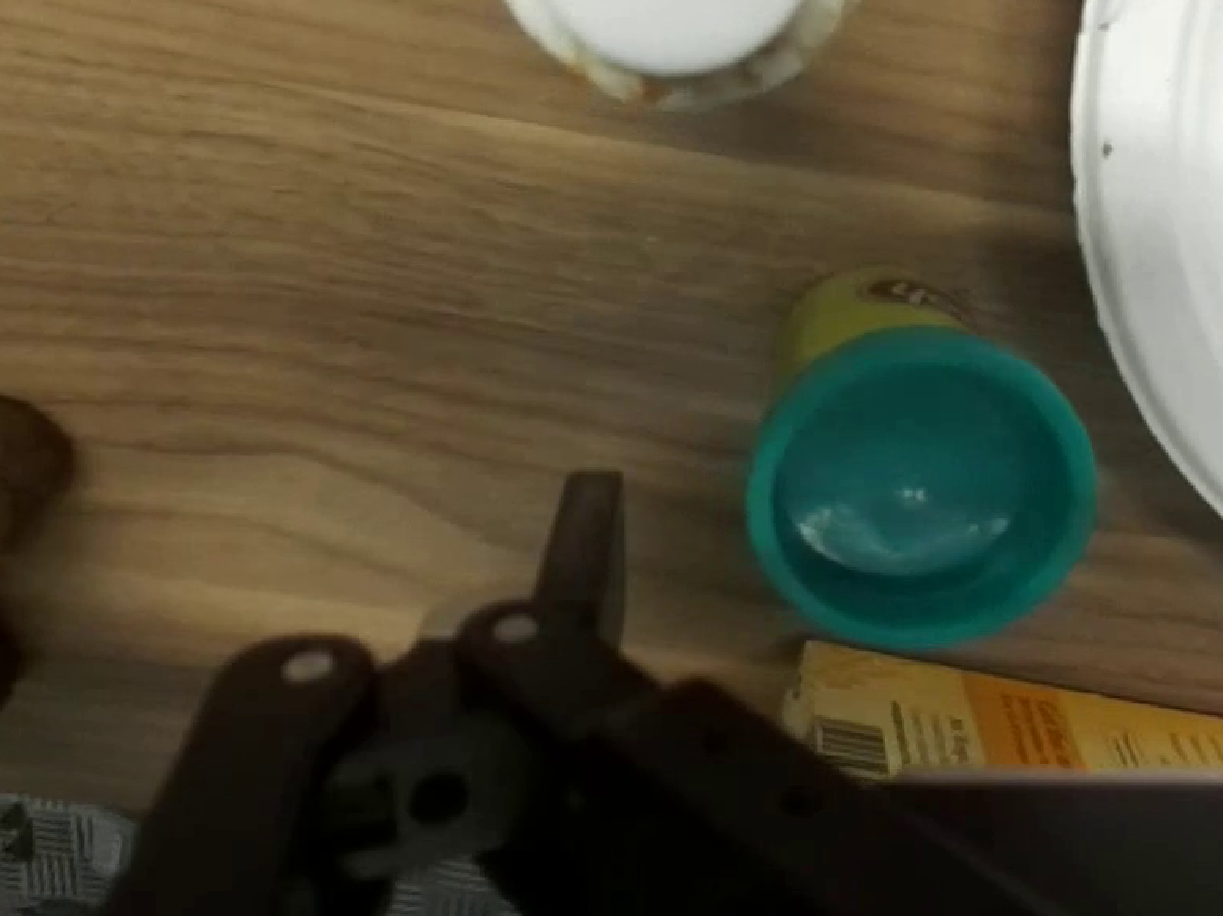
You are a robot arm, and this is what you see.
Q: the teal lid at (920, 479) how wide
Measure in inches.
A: 1.9 inches.
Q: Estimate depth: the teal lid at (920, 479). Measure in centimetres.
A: 17.3 centimetres.
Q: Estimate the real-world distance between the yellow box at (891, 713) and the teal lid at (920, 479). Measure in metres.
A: 0.073 metres.
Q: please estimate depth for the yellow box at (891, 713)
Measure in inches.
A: 8.8 inches.
